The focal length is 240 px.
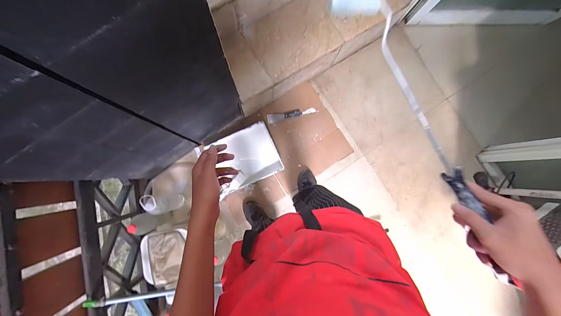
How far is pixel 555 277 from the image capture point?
10.53 inches

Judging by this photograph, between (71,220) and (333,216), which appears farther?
(71,220)

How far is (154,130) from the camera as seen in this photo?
0.83 meters

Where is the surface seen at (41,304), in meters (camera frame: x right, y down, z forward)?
(-0.701, 0.428, 0.716)

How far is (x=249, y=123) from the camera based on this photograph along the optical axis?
1.33m

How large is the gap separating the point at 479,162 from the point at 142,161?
1728 mm

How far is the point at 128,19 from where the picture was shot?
0.42 meters

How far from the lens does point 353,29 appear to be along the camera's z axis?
113.7 centimetres

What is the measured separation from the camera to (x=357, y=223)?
464 millimetres

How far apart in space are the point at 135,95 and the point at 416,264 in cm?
163.6

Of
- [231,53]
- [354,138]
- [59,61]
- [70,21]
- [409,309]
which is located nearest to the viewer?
[409,309]

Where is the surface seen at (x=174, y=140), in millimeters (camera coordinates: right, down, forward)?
(-454, -75, 1043)

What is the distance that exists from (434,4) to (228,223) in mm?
1541

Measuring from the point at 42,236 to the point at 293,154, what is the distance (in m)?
1.03

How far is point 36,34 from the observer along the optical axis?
0.35 meters

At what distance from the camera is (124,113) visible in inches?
25.21

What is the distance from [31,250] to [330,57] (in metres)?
1.33

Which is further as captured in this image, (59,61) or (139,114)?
(139,114)

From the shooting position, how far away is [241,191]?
1320 millimetres

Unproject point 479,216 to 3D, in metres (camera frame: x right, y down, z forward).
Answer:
(0.265, 0.078, 0.325)

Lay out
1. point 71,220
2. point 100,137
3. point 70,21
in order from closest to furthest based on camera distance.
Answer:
point 70,21, point 100,137, point 71,220

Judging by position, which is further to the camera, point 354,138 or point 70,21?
point 354,138

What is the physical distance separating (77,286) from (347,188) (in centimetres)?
123.9
